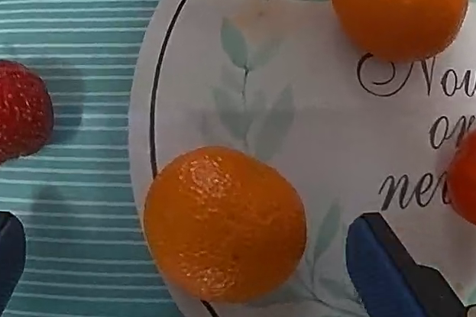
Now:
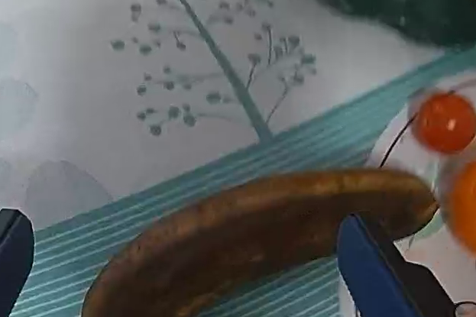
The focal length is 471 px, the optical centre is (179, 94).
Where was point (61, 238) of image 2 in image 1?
out of view
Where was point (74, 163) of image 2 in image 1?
out of view
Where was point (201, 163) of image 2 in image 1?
out of view
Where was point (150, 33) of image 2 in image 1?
out of view
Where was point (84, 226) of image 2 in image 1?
out of view
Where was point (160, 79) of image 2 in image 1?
out of view
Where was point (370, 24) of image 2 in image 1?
out of view
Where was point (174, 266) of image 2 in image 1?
out of view
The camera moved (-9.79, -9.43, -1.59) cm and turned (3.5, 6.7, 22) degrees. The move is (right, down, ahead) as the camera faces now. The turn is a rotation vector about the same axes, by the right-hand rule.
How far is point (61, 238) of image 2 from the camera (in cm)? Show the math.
Same point in image 1: out of view, so can't triangulate
Estimated depth ≈ 17.9 cm
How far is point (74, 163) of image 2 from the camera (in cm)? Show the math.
Same point in image 1: out of view, so can't triangulate
Estimated depth ≈ 19.2 cm
